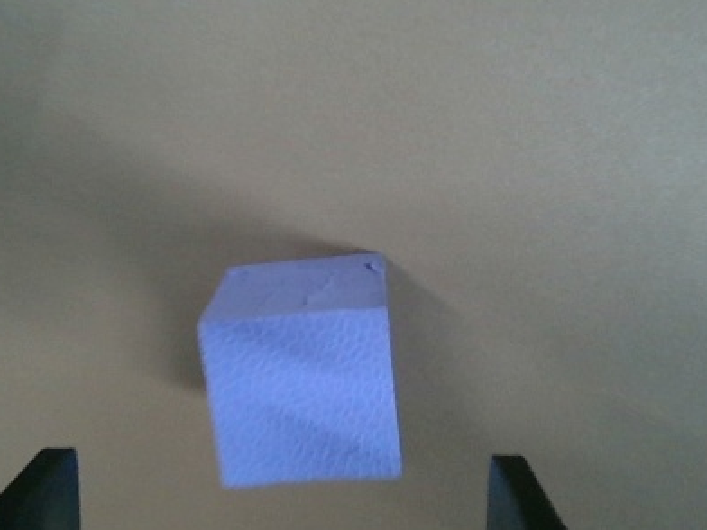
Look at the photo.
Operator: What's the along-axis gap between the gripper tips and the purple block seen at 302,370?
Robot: Roughly 2.0 inches.
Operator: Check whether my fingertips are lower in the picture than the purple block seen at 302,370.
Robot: Yes.
